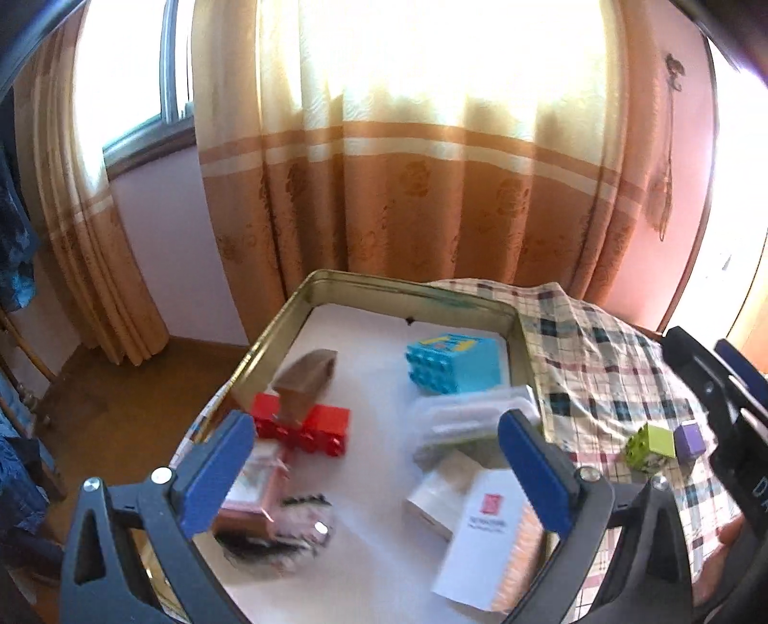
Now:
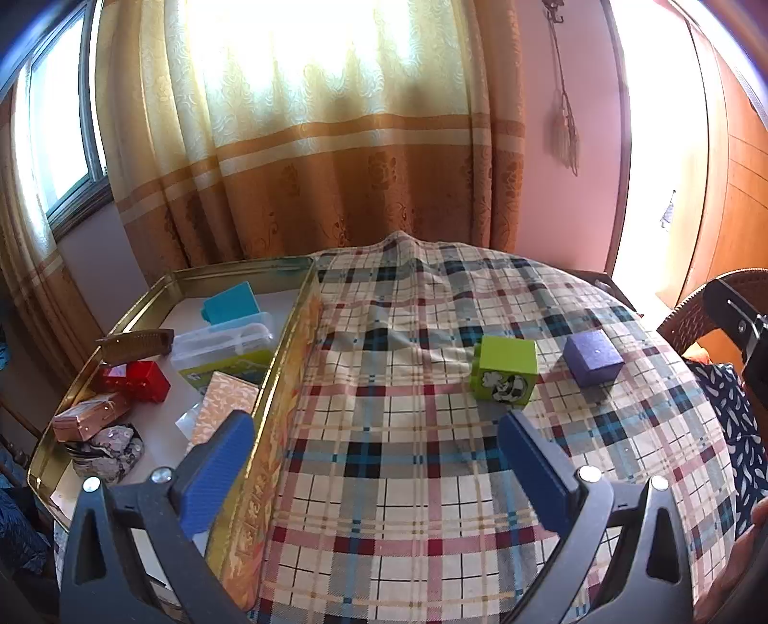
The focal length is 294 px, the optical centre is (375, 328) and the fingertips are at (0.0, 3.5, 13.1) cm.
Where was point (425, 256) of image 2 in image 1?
[577, 317]
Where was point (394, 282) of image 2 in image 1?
[557, 339]
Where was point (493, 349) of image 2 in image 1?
[655, 435]
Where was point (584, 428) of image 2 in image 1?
[680, 494]
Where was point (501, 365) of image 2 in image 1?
[661, 449]
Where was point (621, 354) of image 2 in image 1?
[704, 442]
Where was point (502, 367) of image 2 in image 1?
[659, 450]
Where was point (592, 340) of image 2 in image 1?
[692, 429]
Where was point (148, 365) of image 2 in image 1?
[342, 414]
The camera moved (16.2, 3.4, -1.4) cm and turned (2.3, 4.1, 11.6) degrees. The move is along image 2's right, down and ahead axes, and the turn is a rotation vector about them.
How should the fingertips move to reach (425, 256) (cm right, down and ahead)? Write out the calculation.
Same point in image 1: (577, 317)
Lens distortion: too large to triangulate
Estimated depth ~ 33.7 cm
Right of the camera ~ 5.9 cm
Down from the camera ~ -8.5 cm
From the fingertips = (right, down, depth) - fingertips = (5.9, -8.5, 33.7) - (0.0, 3.5, 13.1) = (5.9, -12.0, 20.6) cm
Between the fingers? no
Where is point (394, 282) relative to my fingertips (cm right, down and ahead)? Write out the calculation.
Same point in image 1: (557, 339)
Lens distortion: too large to triangulate
Estimated depth ~ 31.3 cm
Right of the camera = (x - centre x) * depth / focal length = (394 - 375) * 31.3 / 294 = 2.0 cm
Down from the camera = (y - centre y) * depth / focal length = (282 - 328) * 31.3 / 294 = -4.9 cm
From the fingertips = (right, down, depth) - fingertips = (2.0, -4.9, 31.3) - (0.0, 3.5, 13.1) = (2.0, -8.4, 18.2) cm
Between the fingers? no
